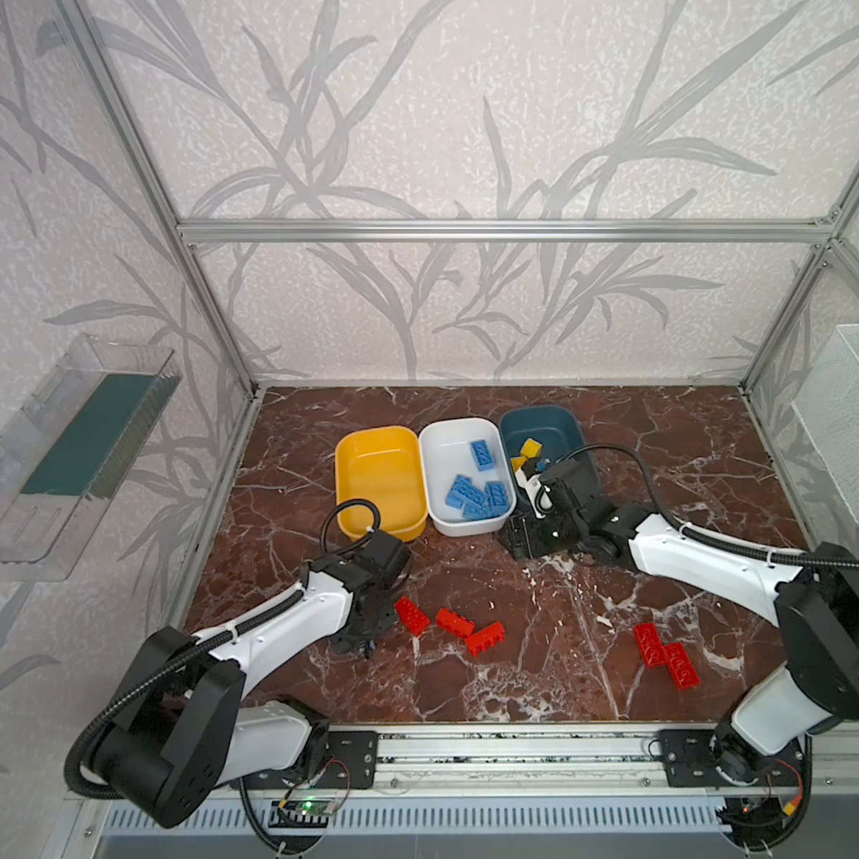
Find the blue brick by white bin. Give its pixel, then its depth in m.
(497, 492), 1.009 m
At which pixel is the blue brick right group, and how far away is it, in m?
(482, 452), 1.074 m
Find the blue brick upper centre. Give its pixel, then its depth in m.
(471, 511), 1.004 m
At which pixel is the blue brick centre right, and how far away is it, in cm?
(463, 490), 99.2 cm
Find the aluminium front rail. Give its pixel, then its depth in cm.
(405, 762), 76.3 cm
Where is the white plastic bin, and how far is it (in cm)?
(447, 452), 109.4 cm
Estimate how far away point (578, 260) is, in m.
1.041
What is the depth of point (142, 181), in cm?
86.7
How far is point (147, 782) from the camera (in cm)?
40.8
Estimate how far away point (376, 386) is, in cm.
123.4
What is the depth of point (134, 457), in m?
0.691
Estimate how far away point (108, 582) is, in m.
0.817
